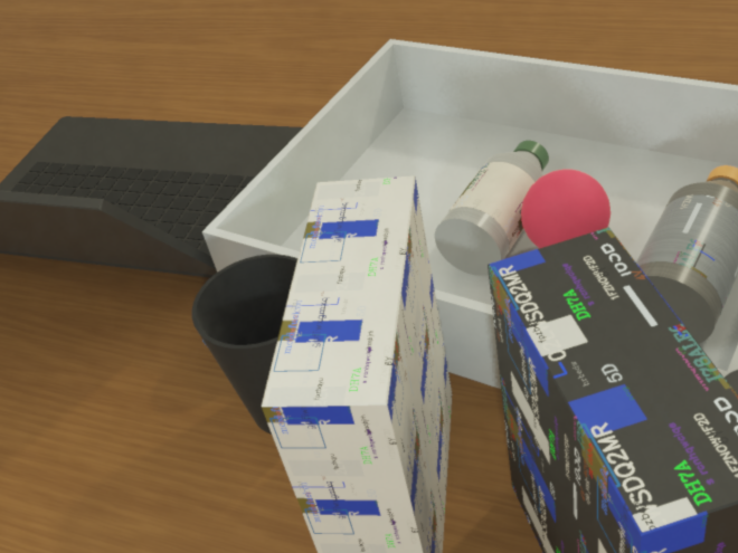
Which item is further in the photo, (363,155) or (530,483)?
(363,155)

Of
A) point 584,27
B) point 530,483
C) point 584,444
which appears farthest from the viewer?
point 584,27

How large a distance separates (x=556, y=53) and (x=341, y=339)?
2.038ft

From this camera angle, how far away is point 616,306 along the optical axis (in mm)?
428

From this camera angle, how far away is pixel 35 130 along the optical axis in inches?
40.71

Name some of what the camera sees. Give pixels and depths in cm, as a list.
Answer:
- bottle (701, 247): 62.9 cm
- box (363, 375): 42.2 cm
- ball (564, 207): 68.0 cm
- laptop (95, 163): 93.8 cm

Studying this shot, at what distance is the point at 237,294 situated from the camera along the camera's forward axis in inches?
25.37

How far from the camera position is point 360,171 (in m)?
0.866

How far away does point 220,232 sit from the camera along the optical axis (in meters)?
0.716

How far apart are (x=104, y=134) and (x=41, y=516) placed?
468mm

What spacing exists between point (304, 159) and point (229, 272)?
0.201 m

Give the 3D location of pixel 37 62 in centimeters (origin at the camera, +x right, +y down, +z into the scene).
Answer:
(-41.9, -27.1, 115.9)

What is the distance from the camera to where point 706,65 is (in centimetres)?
90.2

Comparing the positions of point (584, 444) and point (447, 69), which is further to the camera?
point (447, 69)

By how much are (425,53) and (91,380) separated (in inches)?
16.74

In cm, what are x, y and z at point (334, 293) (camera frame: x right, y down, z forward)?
(-1.7, 0.8, 46.5)

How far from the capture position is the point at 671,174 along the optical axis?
2.584 ft

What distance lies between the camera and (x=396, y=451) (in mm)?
431
